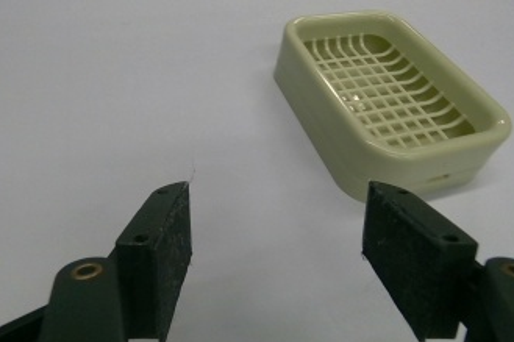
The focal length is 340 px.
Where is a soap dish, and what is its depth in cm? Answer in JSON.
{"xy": [406, 127], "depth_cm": 18.2}
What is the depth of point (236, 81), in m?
0.21
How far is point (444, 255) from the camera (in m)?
0.07
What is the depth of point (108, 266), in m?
0.07
